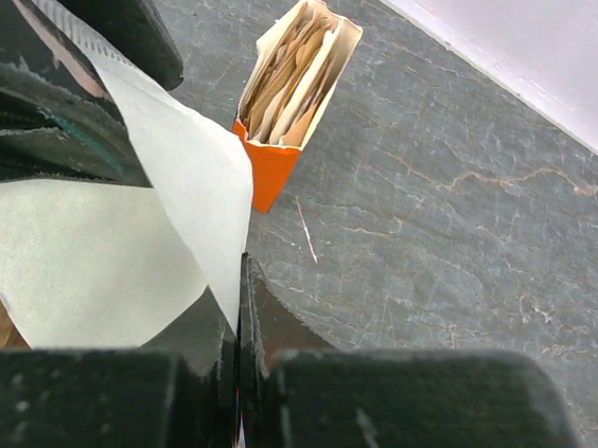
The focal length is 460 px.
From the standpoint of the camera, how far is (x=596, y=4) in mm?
492

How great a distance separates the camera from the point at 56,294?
0.411ft

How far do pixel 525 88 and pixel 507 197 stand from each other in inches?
6.18

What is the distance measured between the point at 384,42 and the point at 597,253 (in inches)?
13.08

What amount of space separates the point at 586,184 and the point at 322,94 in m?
0.38

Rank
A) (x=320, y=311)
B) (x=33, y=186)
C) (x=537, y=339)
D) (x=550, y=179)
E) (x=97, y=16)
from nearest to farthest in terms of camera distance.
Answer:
(x=97, y=16), (x=33, y=186), (x=320, y=311), (x=537, y=339), (x=550, y=179)

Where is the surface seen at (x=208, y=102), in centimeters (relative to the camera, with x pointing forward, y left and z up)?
(46.3, 9.4, 12.6)

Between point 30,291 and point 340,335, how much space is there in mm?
330

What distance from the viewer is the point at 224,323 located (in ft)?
0.29

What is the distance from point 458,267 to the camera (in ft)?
1.58

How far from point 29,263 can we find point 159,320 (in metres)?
0.04

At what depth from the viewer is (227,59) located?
48.7 cm

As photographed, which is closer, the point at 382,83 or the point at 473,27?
the point at 382,83

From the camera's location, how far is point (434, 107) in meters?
0.54

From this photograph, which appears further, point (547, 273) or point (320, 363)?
point (547, 273)

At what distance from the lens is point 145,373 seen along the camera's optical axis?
3.2 cm

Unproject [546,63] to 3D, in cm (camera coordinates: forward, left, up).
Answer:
(56.0, -28.4, 18.7)

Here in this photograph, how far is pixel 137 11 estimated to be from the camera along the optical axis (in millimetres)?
92

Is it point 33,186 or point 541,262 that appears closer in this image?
point 33,186

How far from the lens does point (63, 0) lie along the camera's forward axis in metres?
0.09

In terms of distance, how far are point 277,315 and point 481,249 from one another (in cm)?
44.3

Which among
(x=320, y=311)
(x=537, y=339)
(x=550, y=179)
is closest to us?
(x=320, y=311)

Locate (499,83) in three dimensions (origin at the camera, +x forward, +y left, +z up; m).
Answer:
(0.597, -0.247, 0.176)
